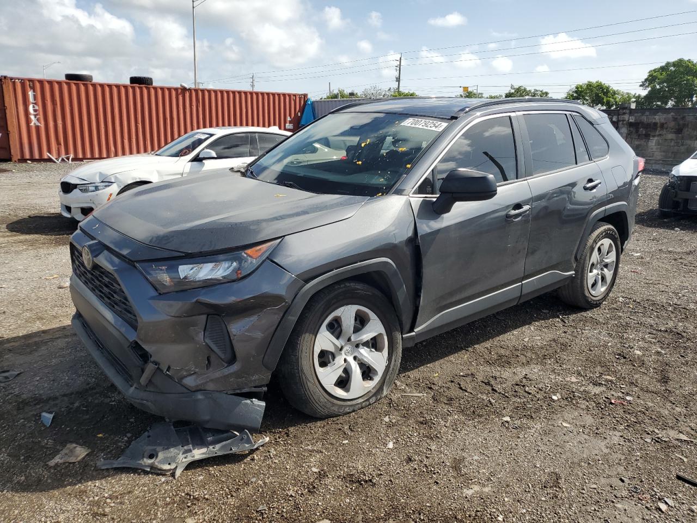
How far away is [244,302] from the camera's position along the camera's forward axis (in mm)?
2693

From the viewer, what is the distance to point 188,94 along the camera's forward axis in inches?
771

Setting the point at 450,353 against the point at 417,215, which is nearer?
the point at 417,215

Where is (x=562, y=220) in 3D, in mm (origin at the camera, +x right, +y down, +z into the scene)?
(1657, -314, 4355)

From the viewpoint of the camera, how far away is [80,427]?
10.2ft

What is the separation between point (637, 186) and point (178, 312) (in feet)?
14.9

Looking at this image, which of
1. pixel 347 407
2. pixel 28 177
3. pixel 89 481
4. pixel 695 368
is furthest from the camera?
pixel 28 177

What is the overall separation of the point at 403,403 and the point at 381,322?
60 cm

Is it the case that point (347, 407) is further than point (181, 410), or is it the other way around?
point (347, 407)

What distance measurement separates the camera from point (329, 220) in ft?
10.00

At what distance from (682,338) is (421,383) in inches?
94.8

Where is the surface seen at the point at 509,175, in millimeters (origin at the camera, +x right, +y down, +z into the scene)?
(1147, -613, 3992)

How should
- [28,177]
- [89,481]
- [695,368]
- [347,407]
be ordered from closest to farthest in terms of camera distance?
1. [89,481]
2. [347,407]
3. [695,368]
4. [28,177]

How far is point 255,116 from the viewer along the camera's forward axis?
2122cm

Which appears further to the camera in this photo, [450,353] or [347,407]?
[450,353]

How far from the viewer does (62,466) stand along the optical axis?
2.81 m

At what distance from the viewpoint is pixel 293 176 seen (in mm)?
3834

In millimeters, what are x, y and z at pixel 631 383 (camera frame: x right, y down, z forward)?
(1948, 840, 3861)

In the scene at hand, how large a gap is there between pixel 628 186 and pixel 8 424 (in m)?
5.09

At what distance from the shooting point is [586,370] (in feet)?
13.3

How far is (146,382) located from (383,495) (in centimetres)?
127

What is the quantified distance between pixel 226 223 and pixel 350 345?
969 mm

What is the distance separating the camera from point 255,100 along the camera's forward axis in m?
21.0
